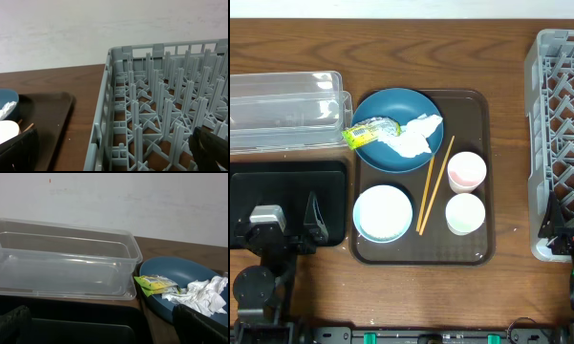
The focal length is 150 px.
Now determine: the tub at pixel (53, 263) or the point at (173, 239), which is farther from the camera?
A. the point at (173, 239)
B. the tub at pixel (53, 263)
A
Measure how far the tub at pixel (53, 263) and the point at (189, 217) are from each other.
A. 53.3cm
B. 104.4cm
A
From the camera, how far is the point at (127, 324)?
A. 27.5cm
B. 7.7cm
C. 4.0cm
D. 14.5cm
A
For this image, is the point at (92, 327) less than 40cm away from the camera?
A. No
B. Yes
B
